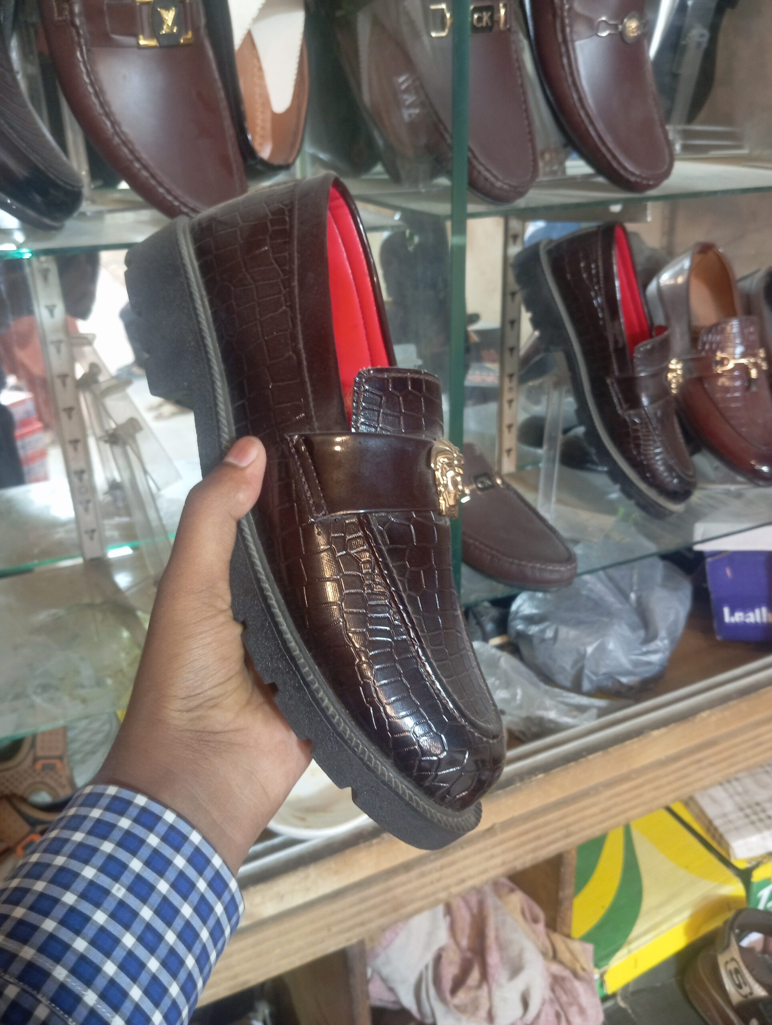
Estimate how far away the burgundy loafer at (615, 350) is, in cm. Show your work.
Edges: (565, 236), (679, 511)
True span across the line of sight ≈ 29.1 cm
Span in the image = √((679 - 565)² + (511 - 236)²) = 298 px
Focal length ≈ 830 px
Depth = focal length · true span / span in the image = 830 · 29.1 / 298 = 81.1 cm
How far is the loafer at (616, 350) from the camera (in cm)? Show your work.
Edges: (564, 236), (675, 512)
True span across the line of sight ≈ 29.1 cm
Span in the image = √((675 - 564)² + (512 - 236)²) = 297 px
Depth = focal length · true span / span in the image = 830 · 29.1 / 297 = 81.3 cm
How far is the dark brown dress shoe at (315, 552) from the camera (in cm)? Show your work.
Edges: (226, 202), (459, 836)
True span across the line of sight ≈ 29.3 cm
Span in the image = √((459 - 226)² + (836 - 202)²) = 675 px
Depth = focal length · true span / span in the image = 830 · 29.3 / 675 = 36.0 cm
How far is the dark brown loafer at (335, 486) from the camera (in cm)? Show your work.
Edges: (224, 203), (463, 835)
True span across the line of sight ≈ 29.3 cm
Span in the image = √((463 - 224)² + (835 - 203)²) = 676 px
Depth = focal length · true span / span in the image = 830 · 29.3 / 676 = 36.0 cm
